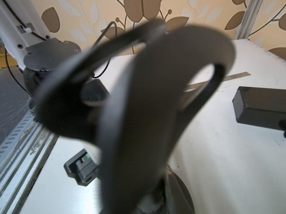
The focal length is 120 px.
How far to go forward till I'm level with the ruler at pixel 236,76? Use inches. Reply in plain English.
Moving straight along its axis, the tool tip reaches the level of the ruler at pixel 236,76 after 12.2in.
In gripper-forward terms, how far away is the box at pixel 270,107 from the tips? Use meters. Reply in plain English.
Measured along the approach axis, the fingertips are short of the box at pixel 270,107 by 0.141m.
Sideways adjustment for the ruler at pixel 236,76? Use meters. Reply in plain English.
The side-to-side move that centers the gripper on the ruler at pixel 236,76 is 0.286m to the right.
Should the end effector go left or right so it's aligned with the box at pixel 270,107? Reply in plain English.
The side of the gripper that the box at pixel 270,107 is on is the right.
